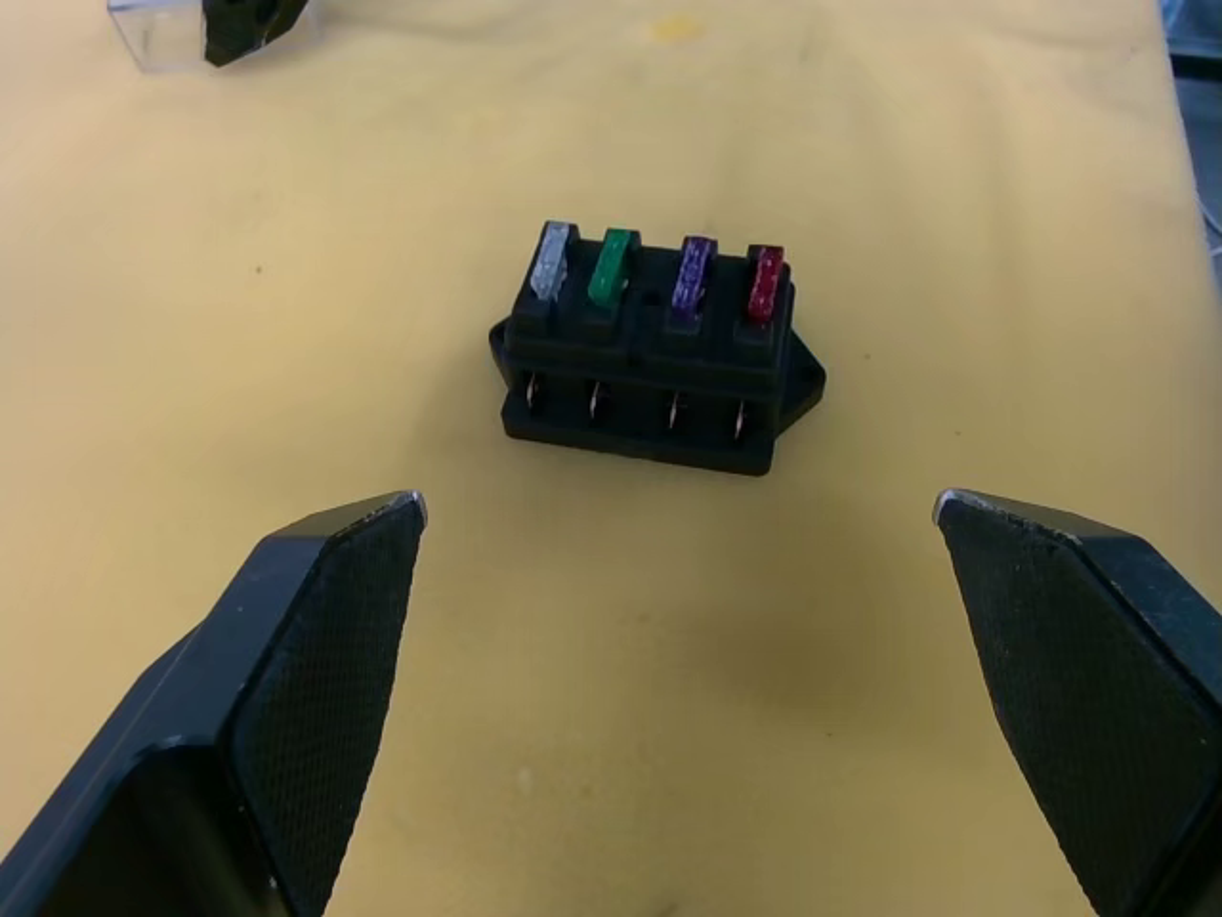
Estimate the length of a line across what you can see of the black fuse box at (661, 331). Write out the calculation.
Physical size: about 4.7 cm
Endpoints: (645, 457), (672, 248)
Size in the image = sqrt((672 - 645)^2 + (457 - 248)^2) = 211 px
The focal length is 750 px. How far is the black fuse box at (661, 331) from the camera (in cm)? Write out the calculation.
Depth = focal length * physical size / size in the image = 750 * 4.7 / 211 = 16.7 cm
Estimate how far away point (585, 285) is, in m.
0.16
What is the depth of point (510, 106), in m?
0.24
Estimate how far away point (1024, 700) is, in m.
0.08
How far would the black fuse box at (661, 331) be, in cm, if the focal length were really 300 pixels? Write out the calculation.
Depth = focal length * physical size / size in the image = 300 * 4.7 / 211 = 6.7 cm
